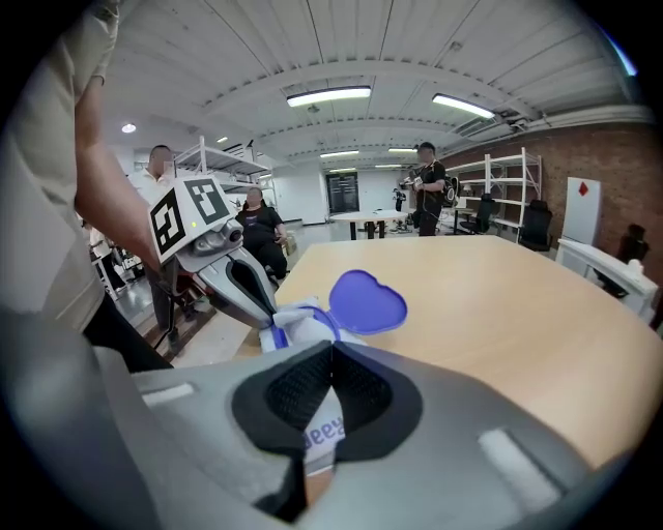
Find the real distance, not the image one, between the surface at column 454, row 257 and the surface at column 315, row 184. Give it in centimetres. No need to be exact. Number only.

588

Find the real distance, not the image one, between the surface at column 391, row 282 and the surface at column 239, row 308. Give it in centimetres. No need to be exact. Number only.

33

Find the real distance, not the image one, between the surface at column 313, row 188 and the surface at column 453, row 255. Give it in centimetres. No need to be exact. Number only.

585

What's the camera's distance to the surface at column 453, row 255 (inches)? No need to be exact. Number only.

19

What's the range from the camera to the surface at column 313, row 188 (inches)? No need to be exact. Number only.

215

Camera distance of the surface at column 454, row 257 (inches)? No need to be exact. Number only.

18

